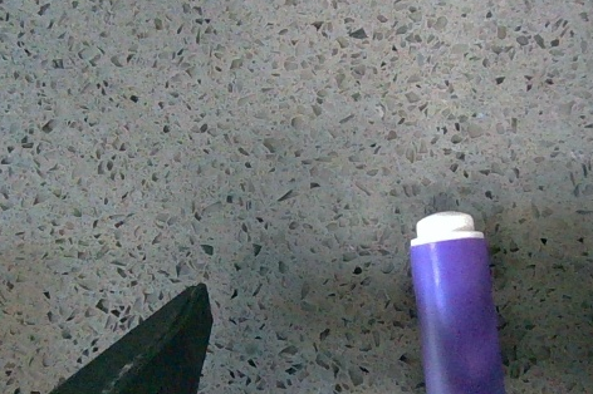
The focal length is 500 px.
<question>Give me the in-plane correction for aiming the gripper at the purple pen. Answer in a sentence.</question>
<answer>Go 1 cm to the right and 0 cm down.</answer>
